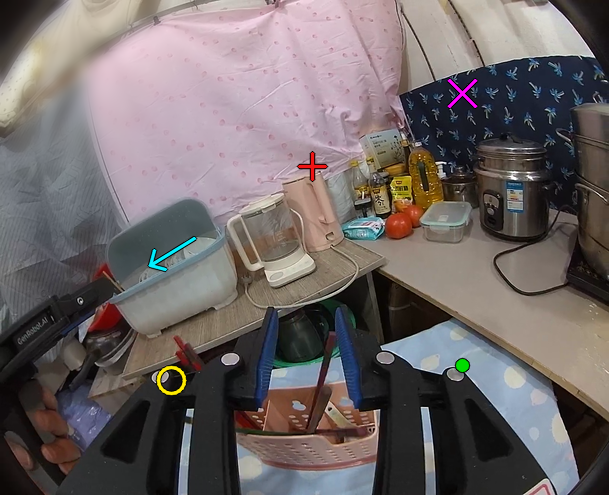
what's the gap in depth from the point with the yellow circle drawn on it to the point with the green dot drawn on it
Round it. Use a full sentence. Seen from the camera, the point with the green dot drawn on it lies further off than the point with the yellow circle drawn on it by about 10 inches.
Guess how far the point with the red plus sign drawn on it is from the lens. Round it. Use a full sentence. Judging by eye, the point with the red plus sign drawn on it is 35 inches from the camera.
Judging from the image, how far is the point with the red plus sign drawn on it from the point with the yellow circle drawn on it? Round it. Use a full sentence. The segment joining the point with the red plus sign drawn on it and the point with the yellow circle drawn on it has a length of 36 inches.
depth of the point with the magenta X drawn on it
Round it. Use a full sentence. Looking through the camera, the point with the magenta X drawn on it is about 23 inches away.
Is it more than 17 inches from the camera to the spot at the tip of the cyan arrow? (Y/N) Y
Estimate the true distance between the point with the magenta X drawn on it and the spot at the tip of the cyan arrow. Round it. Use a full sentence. Taking depth into account, the point with the magenta X drawn on it and the spot at the tip of the cyan arrow are 52 inches apart.
